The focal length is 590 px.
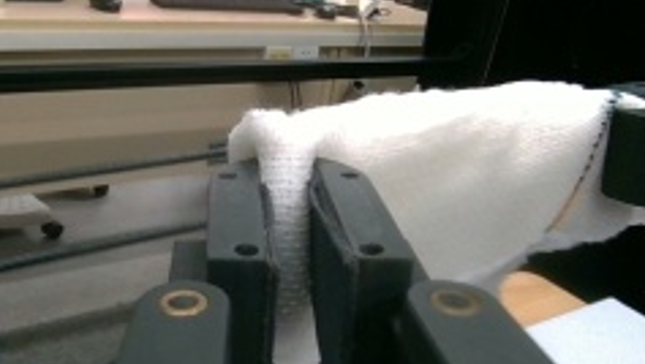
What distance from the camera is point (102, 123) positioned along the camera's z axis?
1.37 meters

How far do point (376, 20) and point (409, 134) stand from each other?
1.72 metres

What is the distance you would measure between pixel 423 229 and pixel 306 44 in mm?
1535

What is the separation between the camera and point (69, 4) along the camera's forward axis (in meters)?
1.34

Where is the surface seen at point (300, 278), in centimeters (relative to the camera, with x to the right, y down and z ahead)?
(-0.4, 1.6, 9.7)

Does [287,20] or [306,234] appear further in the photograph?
[287,20]

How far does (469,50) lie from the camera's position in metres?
1.51

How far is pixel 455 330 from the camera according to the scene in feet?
0.22

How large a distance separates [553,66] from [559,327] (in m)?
1.06

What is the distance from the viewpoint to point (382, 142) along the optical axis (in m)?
0.11

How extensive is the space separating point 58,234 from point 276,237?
181.5 centimetres

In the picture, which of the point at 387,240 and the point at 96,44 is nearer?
the point at 387,240

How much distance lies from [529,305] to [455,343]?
2.295 feet

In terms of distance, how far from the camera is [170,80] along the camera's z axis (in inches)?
41.67

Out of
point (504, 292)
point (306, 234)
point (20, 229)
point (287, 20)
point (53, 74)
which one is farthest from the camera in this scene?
point (20, 229)

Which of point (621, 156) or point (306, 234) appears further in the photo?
point (621, 156)

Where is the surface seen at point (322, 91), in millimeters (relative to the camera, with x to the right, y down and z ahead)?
(-5, -257, 1686)

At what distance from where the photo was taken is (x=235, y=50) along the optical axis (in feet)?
4.88

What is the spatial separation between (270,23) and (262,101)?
0.715 ft

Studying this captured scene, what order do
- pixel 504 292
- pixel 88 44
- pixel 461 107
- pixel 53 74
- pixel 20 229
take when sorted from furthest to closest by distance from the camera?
pixel 20 229
pixel 88 44
pixel 53 74
pixel 504 292
pixel 461 107

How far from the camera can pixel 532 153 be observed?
12.7cm

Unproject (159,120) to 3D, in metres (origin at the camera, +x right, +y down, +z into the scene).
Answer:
(-0.415, -0.156, 1.458)

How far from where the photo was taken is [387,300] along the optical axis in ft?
0.25
